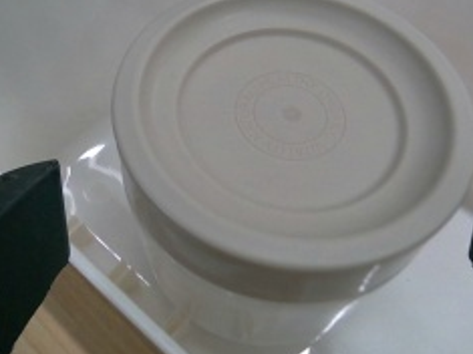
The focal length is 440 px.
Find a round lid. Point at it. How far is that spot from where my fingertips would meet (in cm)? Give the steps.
Where the fingertips would meet: at (263, 178), depth ≈ 11.2 cm
Round lid: at (296, 129), depth ≈ 9.8 cm
Ahead = object depth − fingertip depth = 9.8 − 11.2 = -1.4 cm
Right of the fingertips ≈ 0.6 cm
Down from the fingertips ≈ -1.2 cm
Straight-line distance = √(ahead² + right² + down²) = √((-1.4)² + 0.6² + (-1.2)²) = 1.9 cm
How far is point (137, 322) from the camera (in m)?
0.10
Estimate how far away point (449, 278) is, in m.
0.17
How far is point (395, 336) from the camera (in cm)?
15.3
